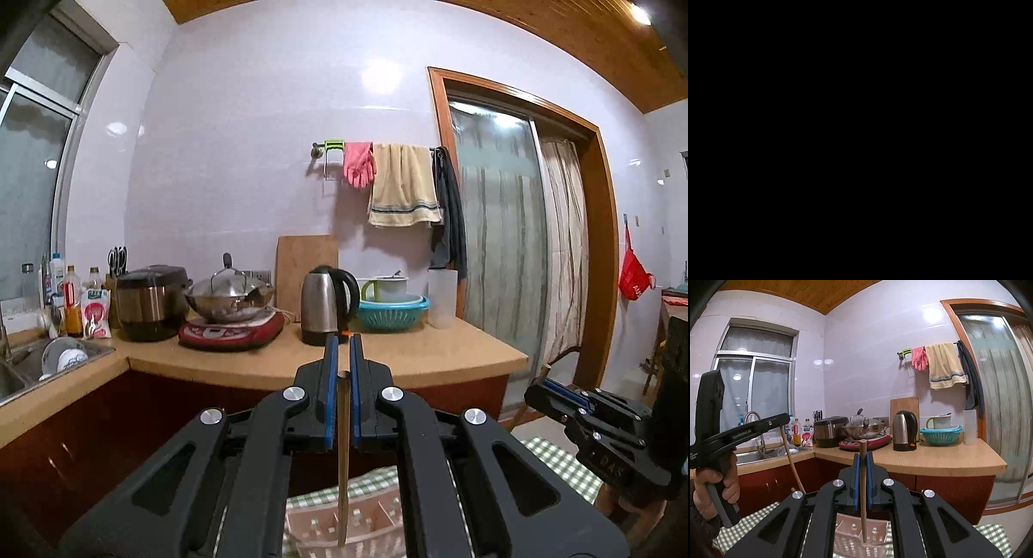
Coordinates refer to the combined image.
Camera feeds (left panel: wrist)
| depth to the surface at x=292, y=310 | 1.058 meters |
| how much farther the surface at x=515, y=322 is than the surface at x=409, y=234 | 0.297 meters |
| Euclidean distance the surface at x=398, y=310 to the surface at x=237, y=286 | 0.501 meters |
| the surface at x=237, y=286 or the surface at x=230, y=208 in front | The surface at x=237, y=286 |
| camera depth of the surface at x=398, y=310 | 0.833 meters |
| estimated 3D distance, the surface at x=409, y=234 to the surface at x=230, y=208 | 0.803 meters |
| the surface at x=292, y=310 to the surface at x=398, y=181 straight line | 0.676 meters |
| the surface at x=398, y=181 depth from viewpoint | 1.004 meters |
